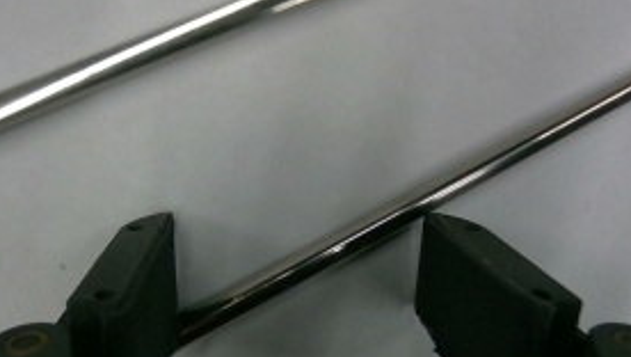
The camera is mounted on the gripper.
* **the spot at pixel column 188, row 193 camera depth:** 4.0 in
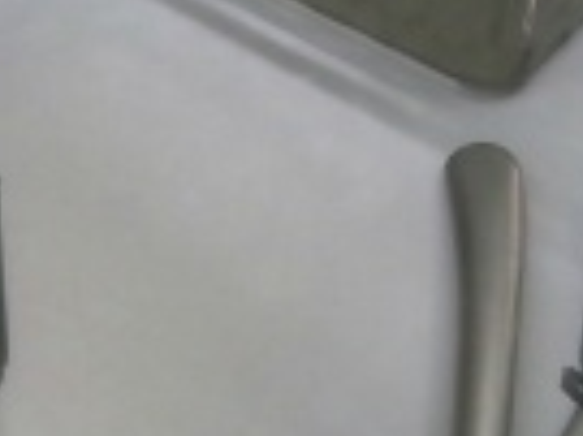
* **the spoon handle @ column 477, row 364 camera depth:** 8.1 in
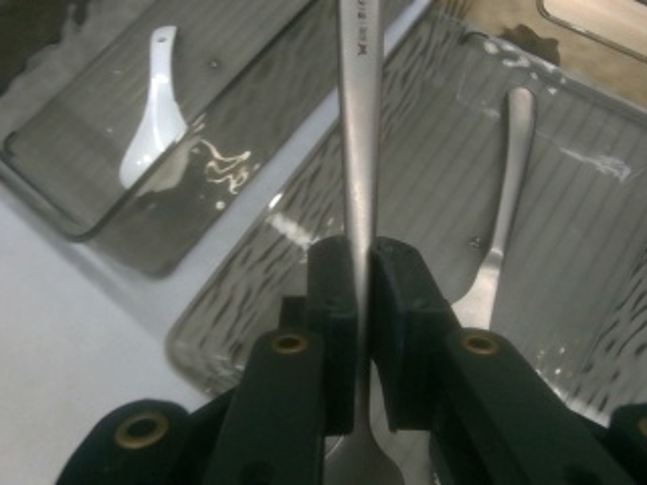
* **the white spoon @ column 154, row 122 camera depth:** 10.2 in
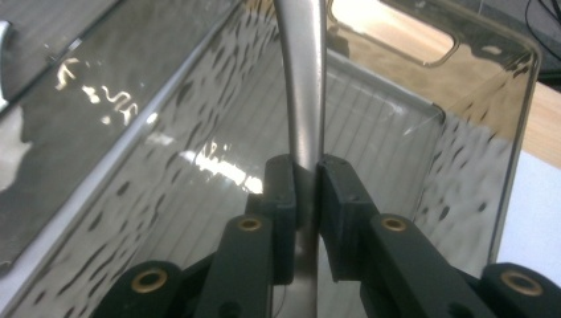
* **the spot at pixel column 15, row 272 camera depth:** 6.5 in
